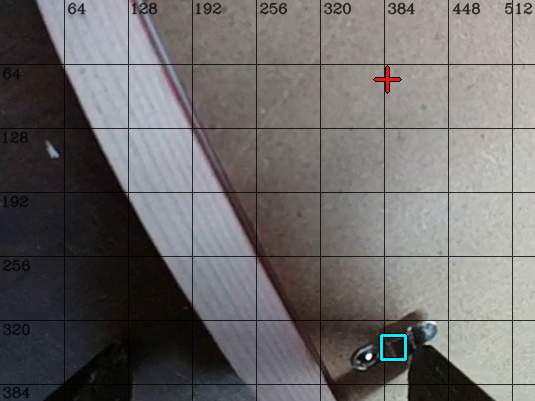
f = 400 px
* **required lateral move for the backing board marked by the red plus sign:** right
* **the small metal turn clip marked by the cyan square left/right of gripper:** right
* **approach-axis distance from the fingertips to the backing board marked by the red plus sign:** 1 in
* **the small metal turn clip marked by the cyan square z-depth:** 4 in
